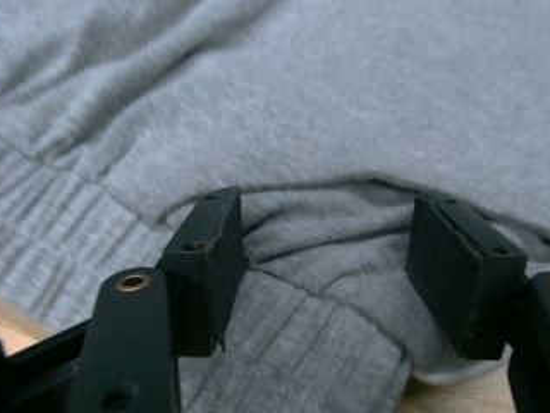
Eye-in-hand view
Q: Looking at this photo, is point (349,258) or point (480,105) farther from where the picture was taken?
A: point (480,105)
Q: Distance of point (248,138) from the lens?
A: approximately 4.5 inches
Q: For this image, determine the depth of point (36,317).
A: approximately 3.7 inches
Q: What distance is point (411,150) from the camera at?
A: approximately 4.2 inches
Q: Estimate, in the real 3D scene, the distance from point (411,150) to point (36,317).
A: approximately 4.2 inches
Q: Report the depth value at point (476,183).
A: approximately 3.8 inches
